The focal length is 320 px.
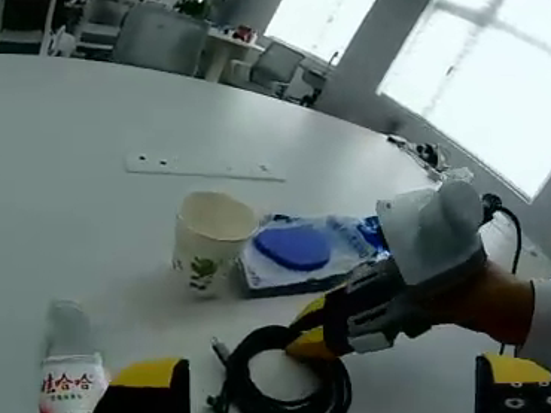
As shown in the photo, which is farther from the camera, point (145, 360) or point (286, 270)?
point (286, 270)

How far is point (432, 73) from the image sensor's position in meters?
2.33

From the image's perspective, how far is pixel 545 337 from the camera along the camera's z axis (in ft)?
0.50

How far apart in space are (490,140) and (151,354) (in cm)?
255.4

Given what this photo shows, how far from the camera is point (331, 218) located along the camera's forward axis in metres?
0.48

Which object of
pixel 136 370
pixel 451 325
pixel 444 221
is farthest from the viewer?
pixel 451 325

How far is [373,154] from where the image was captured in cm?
109.3

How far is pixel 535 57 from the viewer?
1600 millimetres

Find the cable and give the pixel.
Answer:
(286, 391)

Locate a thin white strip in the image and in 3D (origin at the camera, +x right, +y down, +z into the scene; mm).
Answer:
(204, 167), at (-115, -62, 497)

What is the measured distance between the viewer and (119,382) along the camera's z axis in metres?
0.08

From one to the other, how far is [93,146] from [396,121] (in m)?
2.64

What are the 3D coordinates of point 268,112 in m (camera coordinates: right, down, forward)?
(-0.027, -0.291, 0.951)

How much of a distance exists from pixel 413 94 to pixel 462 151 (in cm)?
71.7

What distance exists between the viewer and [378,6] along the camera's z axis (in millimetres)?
2674

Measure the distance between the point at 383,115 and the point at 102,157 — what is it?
271.0cm

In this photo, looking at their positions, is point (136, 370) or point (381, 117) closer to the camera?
point (136, 370)

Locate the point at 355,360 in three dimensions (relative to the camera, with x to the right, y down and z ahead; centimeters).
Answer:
(7.7, 15.8, 28.7)

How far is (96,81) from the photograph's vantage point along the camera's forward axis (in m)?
0.62
